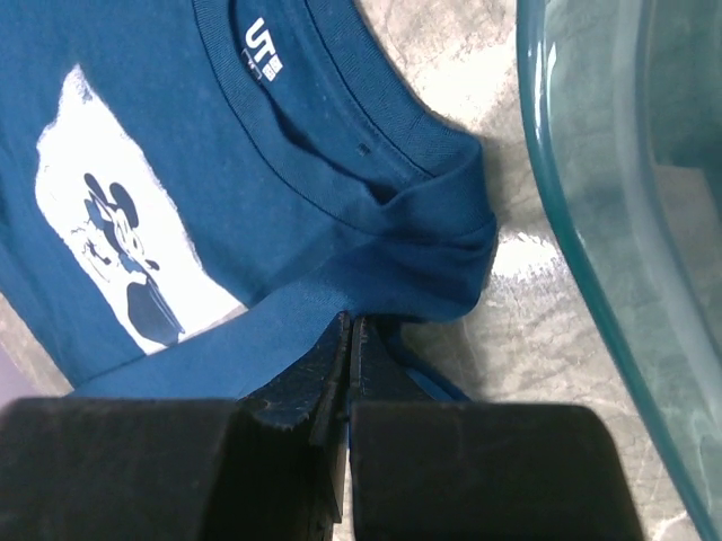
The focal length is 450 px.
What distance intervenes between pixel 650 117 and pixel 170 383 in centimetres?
37.3

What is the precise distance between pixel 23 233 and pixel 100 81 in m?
0.26

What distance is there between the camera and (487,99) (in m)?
0.14

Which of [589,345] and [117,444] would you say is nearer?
[117,444]

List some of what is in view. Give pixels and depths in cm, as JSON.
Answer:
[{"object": "shirt", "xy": [306, 169], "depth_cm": 19.4}]

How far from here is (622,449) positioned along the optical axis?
7.03 inches

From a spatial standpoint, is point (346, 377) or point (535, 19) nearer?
point (346, 377)

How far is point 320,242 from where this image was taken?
0.21 metres

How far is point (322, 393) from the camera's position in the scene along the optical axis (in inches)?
3.22

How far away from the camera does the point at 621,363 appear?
0.15m

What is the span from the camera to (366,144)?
6.83 inches

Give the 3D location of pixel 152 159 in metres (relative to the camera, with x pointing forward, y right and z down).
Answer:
(0.249, -0.123, -0.061)

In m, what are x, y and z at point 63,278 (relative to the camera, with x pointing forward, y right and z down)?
(0.410, -0.286, 0.010)

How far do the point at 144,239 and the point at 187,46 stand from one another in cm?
14.4

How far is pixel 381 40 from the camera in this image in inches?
6.08

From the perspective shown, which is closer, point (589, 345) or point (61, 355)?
point (589, 345)

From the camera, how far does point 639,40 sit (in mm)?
117

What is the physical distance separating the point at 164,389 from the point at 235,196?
23.4 centimetres
